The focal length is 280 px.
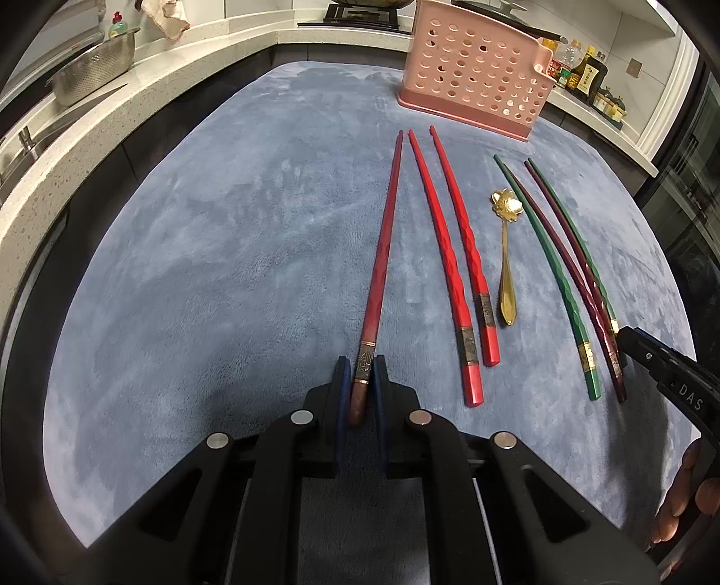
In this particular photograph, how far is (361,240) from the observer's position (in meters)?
0.162

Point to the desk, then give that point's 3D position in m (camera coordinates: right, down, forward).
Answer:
(202,269), at (-0.091, -0.013, 0.141)

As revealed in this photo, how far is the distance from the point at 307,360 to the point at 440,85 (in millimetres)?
320

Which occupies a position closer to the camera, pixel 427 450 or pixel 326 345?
pixel 427 450

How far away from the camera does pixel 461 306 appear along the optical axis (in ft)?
0.465

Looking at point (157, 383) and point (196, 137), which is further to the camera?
point (196, 137)

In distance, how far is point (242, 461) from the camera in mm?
59

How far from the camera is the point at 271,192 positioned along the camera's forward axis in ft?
0.579

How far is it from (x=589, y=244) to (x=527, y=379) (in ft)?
0.578

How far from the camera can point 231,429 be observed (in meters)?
0.104

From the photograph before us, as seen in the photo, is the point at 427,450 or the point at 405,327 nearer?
the point at 427,450

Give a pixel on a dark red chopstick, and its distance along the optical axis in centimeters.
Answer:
(383, 251), 15.9 centimeters

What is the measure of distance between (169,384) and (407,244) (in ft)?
0.509

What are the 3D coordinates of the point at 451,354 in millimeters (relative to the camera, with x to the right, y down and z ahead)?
(46, 31, 133)

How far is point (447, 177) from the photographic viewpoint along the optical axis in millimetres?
202

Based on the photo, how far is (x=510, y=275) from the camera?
0.527ft

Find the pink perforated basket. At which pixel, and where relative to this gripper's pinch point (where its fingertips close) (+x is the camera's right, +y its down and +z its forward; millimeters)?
[476, 76], offset (133, -281, 93)

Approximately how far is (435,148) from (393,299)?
171 millimetres

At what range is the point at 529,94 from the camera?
228 millimetres

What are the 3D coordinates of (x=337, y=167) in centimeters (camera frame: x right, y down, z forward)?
(-1.8, -9.6, 19.6)
